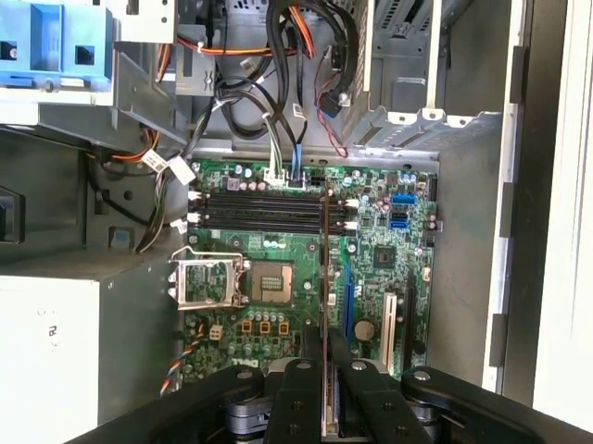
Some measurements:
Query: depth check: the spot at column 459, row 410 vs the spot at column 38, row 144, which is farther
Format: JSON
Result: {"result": "spot at column 38, row 144"}
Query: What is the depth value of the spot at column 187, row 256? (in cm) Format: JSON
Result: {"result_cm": 35.2}
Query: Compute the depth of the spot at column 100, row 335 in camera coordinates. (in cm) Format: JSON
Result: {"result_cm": 22.7}
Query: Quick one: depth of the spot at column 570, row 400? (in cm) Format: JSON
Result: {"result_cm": 38.3}
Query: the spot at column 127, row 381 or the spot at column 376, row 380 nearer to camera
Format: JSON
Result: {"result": "spot at column 376, row 380"}
